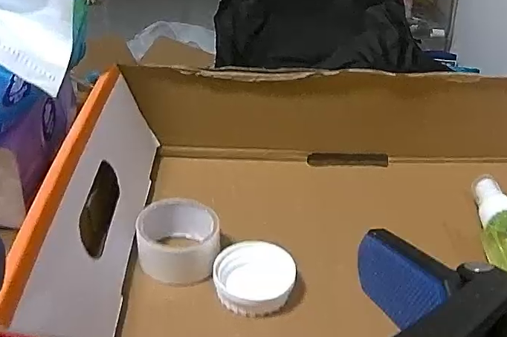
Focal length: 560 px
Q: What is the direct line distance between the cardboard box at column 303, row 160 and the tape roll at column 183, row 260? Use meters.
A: My estimate is 0.145 m.
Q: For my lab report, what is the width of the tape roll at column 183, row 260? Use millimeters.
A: The tape roll at column 183, row 260: about 42 mm.
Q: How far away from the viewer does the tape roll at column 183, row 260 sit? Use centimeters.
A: 27.3 cm, roughly.
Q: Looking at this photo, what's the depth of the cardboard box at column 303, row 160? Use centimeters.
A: 38.5 cm.
